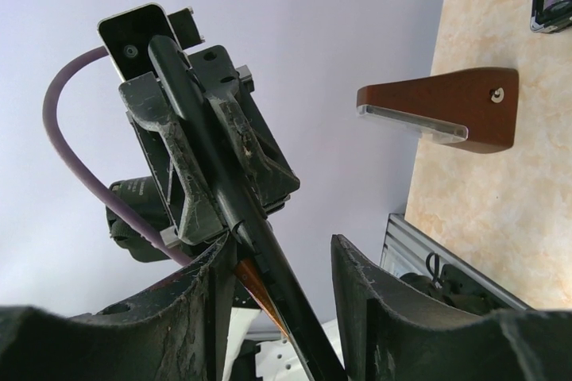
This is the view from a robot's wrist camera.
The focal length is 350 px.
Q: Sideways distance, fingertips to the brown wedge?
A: right by 19.1cm
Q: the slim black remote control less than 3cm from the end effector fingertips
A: no
